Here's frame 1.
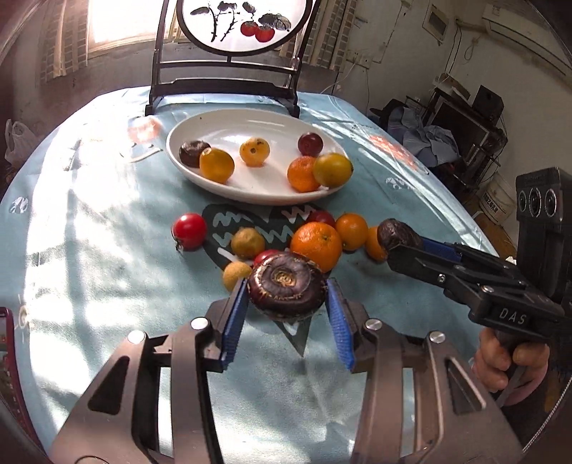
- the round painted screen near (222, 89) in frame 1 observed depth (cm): 43
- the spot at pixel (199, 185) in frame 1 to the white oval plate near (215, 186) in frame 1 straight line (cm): 3
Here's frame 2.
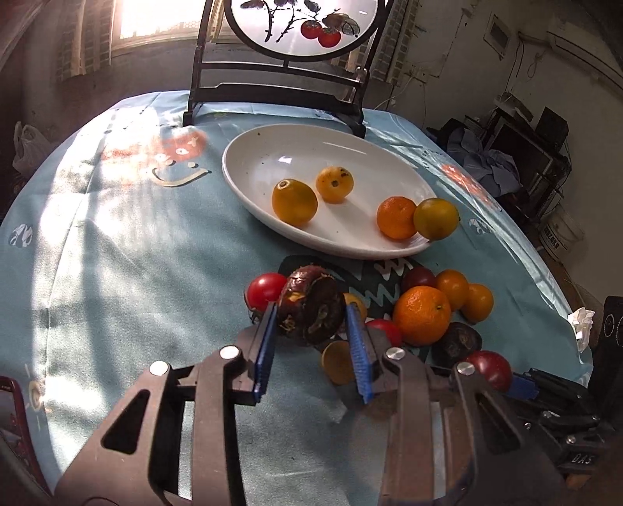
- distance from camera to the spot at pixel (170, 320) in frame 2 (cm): 13
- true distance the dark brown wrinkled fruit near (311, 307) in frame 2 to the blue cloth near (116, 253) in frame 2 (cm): 16
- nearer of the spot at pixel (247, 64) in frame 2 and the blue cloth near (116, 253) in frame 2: blue cloth near (116, 253) in frame 2
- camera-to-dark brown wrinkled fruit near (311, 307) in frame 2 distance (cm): 11
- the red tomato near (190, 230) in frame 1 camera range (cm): 17
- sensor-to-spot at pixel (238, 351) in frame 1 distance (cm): 14
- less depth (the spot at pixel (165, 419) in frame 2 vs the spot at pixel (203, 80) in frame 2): spot at pixel (165, 419) in frame 2
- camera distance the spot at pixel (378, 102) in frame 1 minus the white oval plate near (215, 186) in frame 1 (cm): 104
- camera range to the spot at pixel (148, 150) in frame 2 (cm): 24
